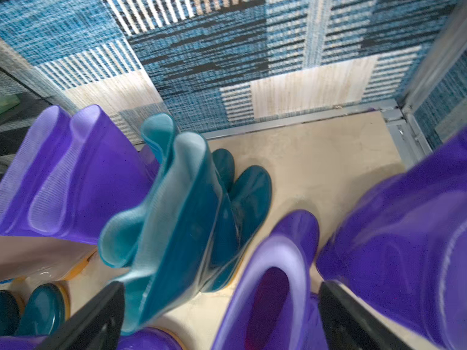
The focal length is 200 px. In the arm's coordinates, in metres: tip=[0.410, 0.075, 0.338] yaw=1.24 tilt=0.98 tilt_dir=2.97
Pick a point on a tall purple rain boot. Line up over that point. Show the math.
Tall purple rain boot: at (419, 251)
Going straight down, the gripper lands at: (263, 296)
Error right in the picture ≈ 0.129 m
Error up in the picture ≈ 0.028 m
Picture right, in the arm's axes = (cos(yaw), sin(yaw)) = (cos(1.24), sin(1.24)) = (0.325, 0.946)
Picture up, in the arm's axes = (-sin(yaw), cos(yaw)) = (-0.946, 0.325)
Move = error right × picture right + error up × picture up = 0.129 × (0.325, 0.946) + 0.028 × (-0.946, 0.325) = (0.015, 0.131) m
Target = tip + move = (0.410, 0.075) + (0.015, 0.131) = (0.425, 0.206) m
Length of the move = √(0.015² + 0.131²) = 0.132 m
Lined up to begin with (within 0.02 m)? 0.132 ≥ 0.02, so no
